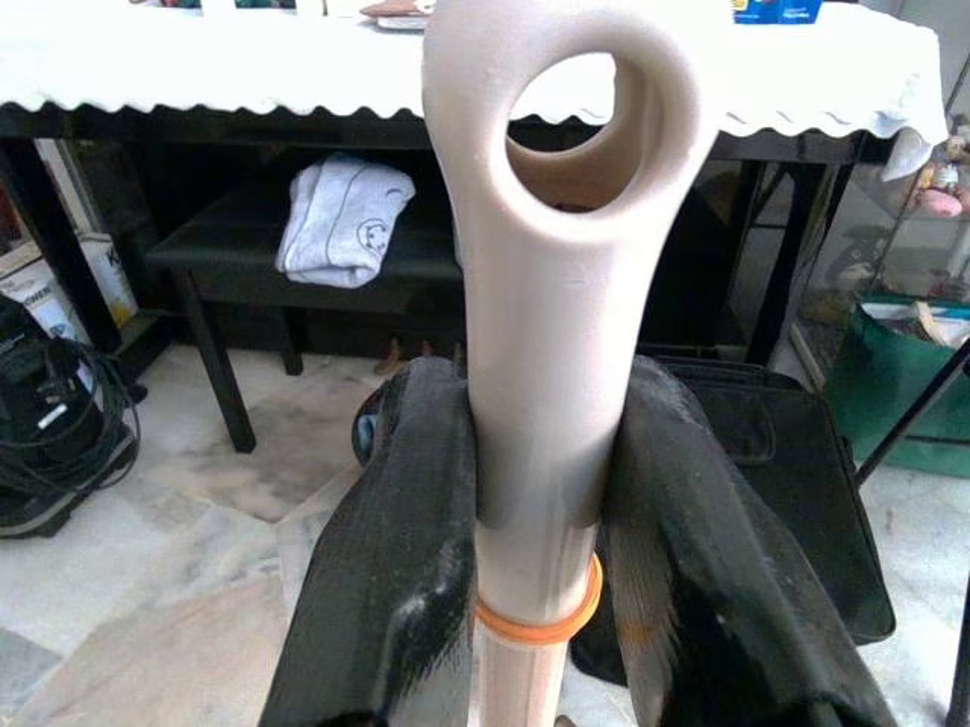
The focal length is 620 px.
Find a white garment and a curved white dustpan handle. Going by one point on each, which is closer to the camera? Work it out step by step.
White garment: pixel (349, 200), depth ≈ 89.4 cm
Curved white dustpan handle: pixel (556, 280), depth ≈ 6.3 cm
Depths: 6.3 < 89.4
Closer: curved white dustpan handle
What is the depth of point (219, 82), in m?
0.82
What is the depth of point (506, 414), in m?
0.08
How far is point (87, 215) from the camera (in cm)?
137.1
